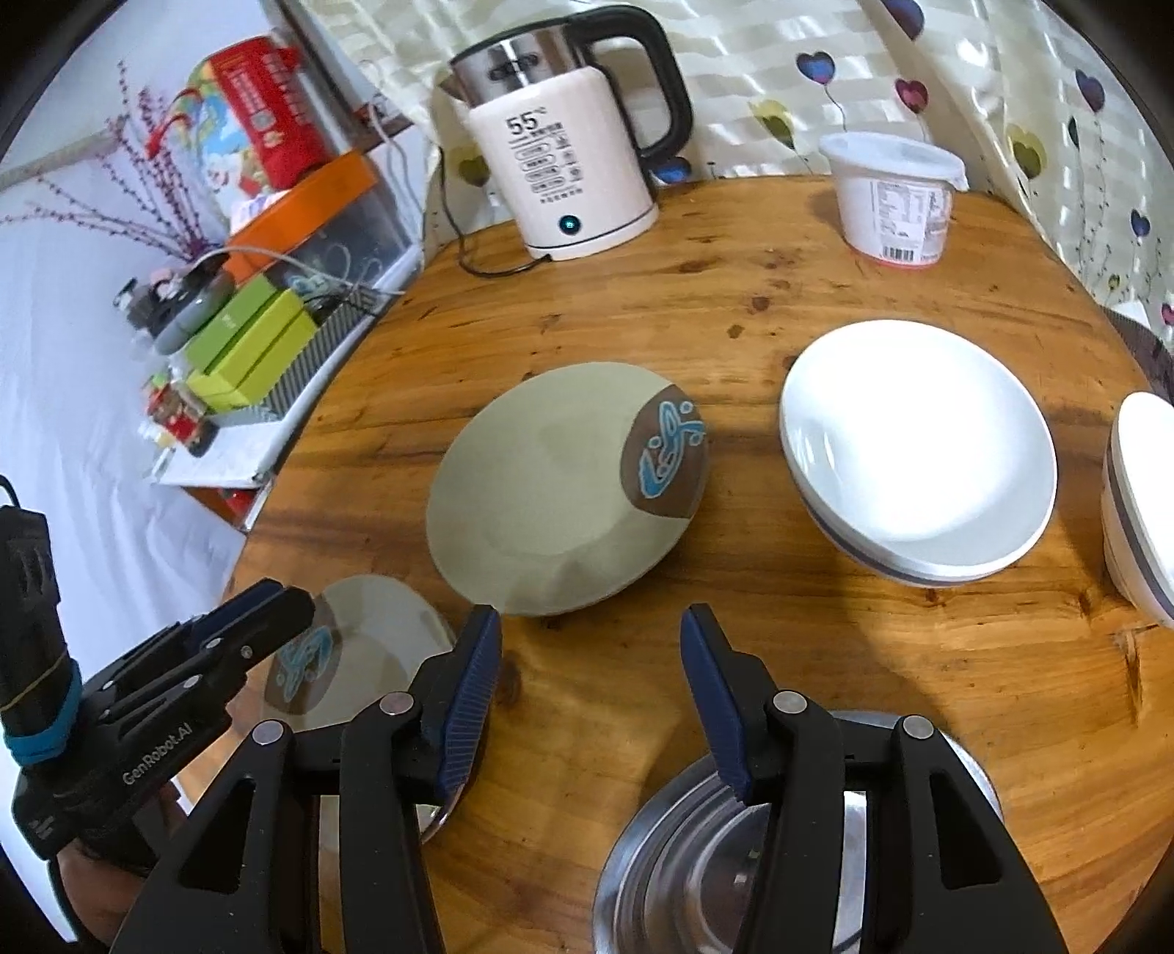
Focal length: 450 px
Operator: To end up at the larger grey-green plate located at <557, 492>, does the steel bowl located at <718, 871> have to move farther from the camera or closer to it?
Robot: farther
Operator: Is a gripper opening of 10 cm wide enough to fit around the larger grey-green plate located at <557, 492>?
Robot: nope
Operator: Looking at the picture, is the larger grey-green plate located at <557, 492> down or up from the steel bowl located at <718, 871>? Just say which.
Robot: up
